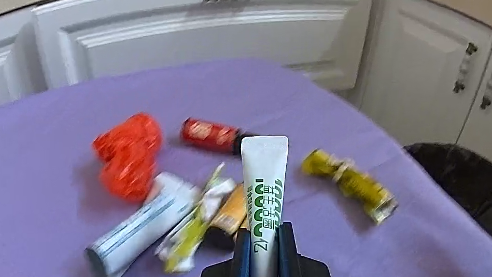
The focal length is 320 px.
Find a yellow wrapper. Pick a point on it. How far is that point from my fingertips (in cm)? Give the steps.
Where the fingertips would meet: at (263, 241), depth ≈ 13.1 cm
Yellow wrapper: at (358, 185), depth ≈ 24.3 cm
Ahead = object depth - fingertip depth = 24.3 - 13.1 = 11.2 cm
Right of the fingertips ≈ 7.5 cm
Down from the fingertips ≈ -1.3 cm
Straight-line distance = √(ahead² + right² + down²) = √(11.2² + 7.5² + (-1.3)²) = 13.5 cm
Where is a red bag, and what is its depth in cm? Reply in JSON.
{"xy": [128, 148], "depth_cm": 22.9}
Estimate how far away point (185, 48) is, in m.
0.607
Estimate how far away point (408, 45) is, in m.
0.709
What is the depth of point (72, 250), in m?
0.195
